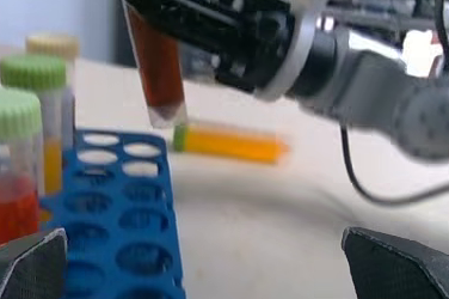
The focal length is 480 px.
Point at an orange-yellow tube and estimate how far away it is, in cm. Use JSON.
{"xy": [210, 139], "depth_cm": 45.8}
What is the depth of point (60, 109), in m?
0.258
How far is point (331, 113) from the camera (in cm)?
32.7
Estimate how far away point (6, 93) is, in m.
0.193
